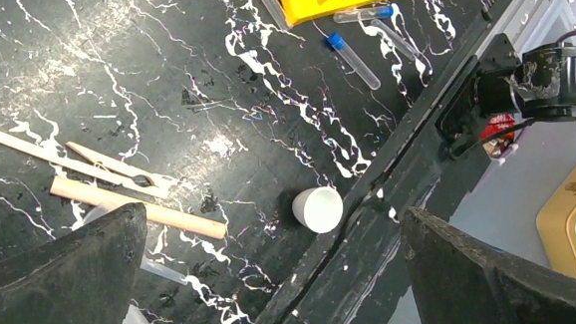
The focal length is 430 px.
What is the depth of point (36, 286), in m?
0.08
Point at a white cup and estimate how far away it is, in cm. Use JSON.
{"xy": [319, 208], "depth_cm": 42.1}
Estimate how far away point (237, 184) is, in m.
0.42
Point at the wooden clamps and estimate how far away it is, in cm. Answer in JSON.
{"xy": [113, 180], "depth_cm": 34.9}
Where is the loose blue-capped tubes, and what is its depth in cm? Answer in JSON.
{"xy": [352, 57], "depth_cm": 48.6}
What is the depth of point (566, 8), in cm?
71.7
